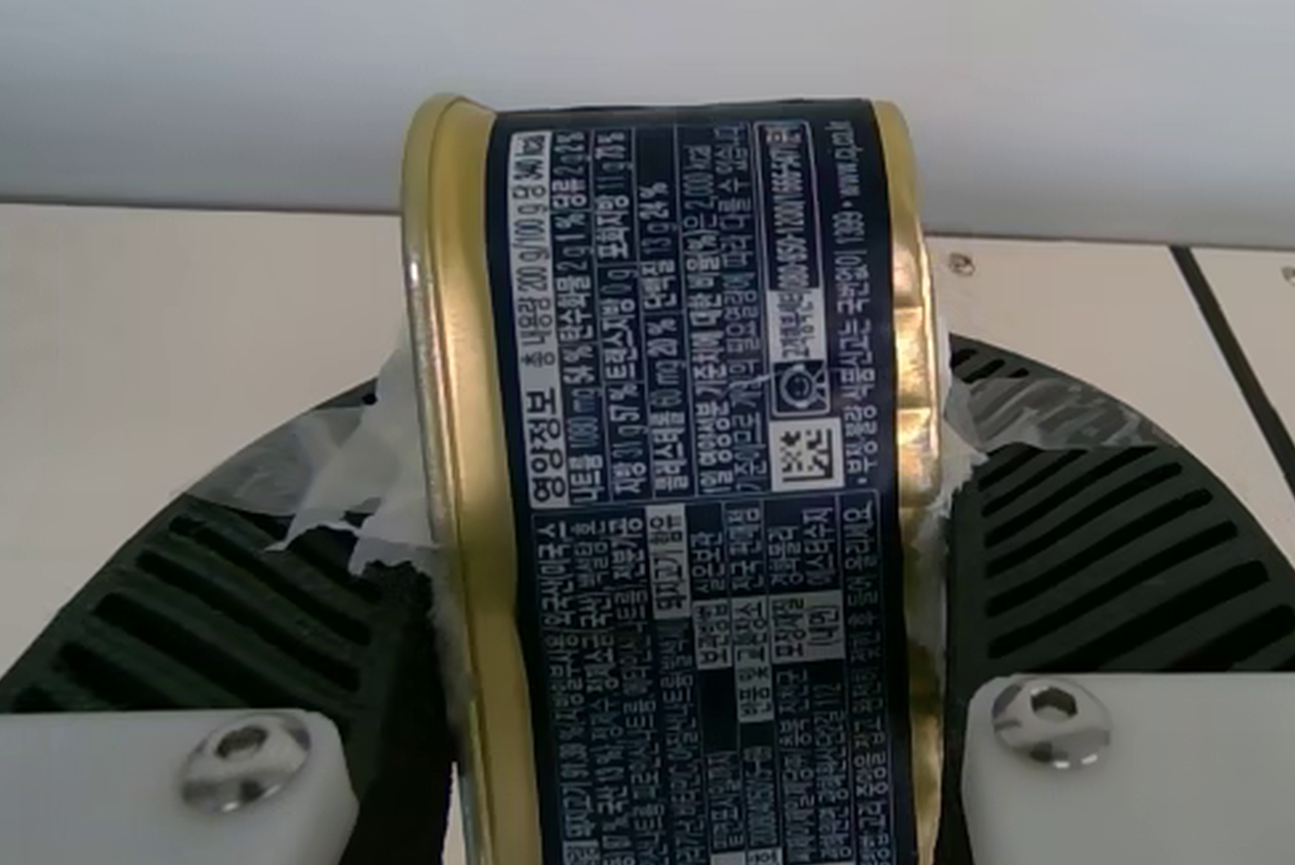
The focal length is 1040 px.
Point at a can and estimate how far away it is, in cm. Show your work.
Pixel: (706, 535)
Opposite edges: (434, 543), (936, 489)
Size in the image = √((936 - 434)² + (543 - 489)²) = 505 px
True size ≈ 4.6 cm
Depth = focal length · true size / size in the image = 1040 · 4.6 / 505 = 9.5 cm
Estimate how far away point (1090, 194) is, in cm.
61.6
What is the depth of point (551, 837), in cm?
9.8
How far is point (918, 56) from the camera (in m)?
0.498
